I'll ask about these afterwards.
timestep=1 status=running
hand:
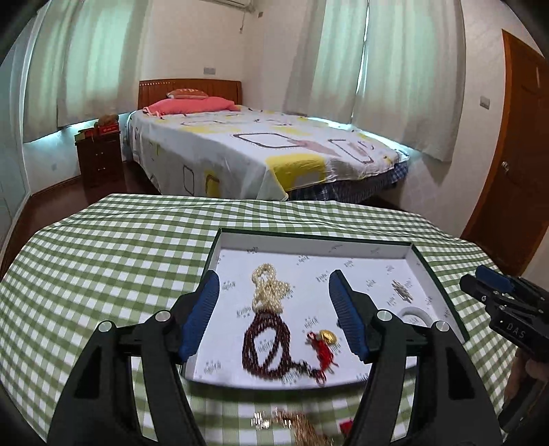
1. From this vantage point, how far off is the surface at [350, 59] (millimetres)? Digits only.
1319
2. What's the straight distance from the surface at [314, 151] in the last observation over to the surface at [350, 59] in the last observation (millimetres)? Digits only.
1424
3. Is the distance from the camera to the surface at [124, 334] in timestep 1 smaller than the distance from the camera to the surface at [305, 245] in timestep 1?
yep
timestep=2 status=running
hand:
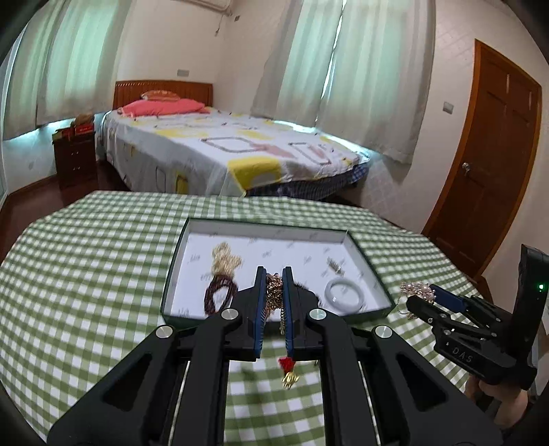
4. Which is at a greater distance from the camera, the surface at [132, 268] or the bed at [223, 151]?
bed at [223, 151]
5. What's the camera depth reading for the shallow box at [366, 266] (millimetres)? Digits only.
362
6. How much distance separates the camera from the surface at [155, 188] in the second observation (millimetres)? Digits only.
844
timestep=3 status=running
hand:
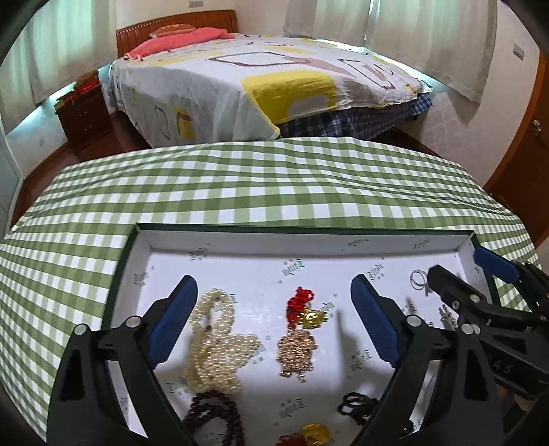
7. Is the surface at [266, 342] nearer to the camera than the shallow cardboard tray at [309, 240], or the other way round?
surface at [266, 342]
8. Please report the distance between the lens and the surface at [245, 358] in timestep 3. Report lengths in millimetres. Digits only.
118
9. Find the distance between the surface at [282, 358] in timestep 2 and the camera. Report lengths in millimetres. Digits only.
211
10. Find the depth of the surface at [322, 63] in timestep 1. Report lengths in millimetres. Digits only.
1499
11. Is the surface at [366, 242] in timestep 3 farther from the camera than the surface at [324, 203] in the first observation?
nope
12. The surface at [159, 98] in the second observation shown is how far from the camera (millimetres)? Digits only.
1632
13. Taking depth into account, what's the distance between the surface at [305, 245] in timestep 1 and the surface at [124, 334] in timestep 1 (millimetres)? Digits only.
274
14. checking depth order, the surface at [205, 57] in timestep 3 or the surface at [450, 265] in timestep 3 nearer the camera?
surface at [450, 265] in timestep 3
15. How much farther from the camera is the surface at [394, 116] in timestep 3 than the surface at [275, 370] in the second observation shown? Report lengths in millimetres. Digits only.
541
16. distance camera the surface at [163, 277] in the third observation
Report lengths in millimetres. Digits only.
151
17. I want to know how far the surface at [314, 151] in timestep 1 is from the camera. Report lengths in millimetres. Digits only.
649
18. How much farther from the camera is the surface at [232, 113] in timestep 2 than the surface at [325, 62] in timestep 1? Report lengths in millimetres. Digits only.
873
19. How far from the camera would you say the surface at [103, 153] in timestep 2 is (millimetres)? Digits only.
1563
